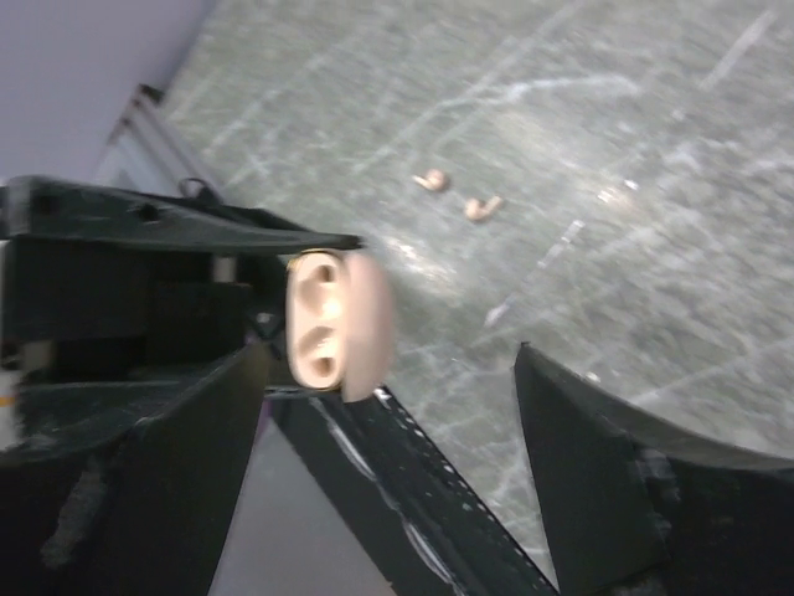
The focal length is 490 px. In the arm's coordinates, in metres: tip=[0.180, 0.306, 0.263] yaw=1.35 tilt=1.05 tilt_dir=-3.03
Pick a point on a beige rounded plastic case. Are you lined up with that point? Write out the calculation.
Beige rounded plastic case: at (340, 319)
Spot straight below the gripper: (564, 346)
Error right in the image ≈ -0.029 m
Error up in the image ≈ 0.012 m
Image right, in the arm's axes = (cos(yaw), sin(yaw)) = (cos(1.35), sin(1.35)) = (0.219, 0.976)
Image up, in the arm's axes = (-sin(yaw), cos(yaw)) = (-0.976, 0.219)
Move = error right × image right + error up × image up = -0.029 × (0.219, 0.976) + 0.012 × (-0.976, 0.219) = (-0.018, -0.026) m
Target = tip + move = (0.180, 0.306) + (-0.018, -0.026) = (0.162, 0.280) m
Length of the move = √((-0.018)² + (-0.026)²) = 0.032 m
Lined up (within 0.02 m)? 0.032 ≥ 0.02, so no
